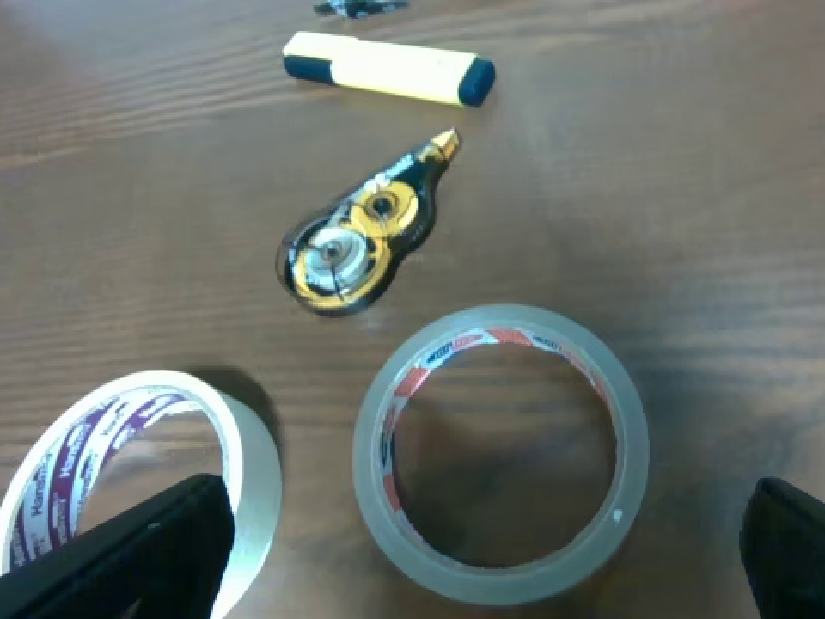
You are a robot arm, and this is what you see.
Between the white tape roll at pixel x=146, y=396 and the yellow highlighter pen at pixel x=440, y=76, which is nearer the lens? the white tape roll
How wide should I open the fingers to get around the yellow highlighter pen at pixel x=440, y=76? 25mm
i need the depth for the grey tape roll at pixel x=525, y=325 192mm
